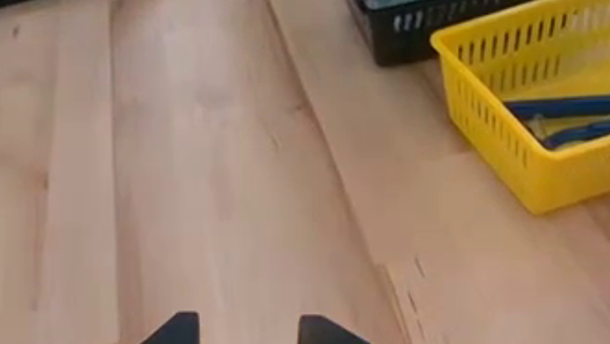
From where the picture was taken, the surface at (468, 320) is about 0.294 metres away.
Given the surface at (424, 58) and the surface at (468, 252), the farther one from the lens is the surface at (424, 58).
Along the camera's viewing axis, the surface at (609, 36) is 0.400 metres out.
Seen from the camera, the surface at (104, 341) lies at a depth of 0.295 metres.
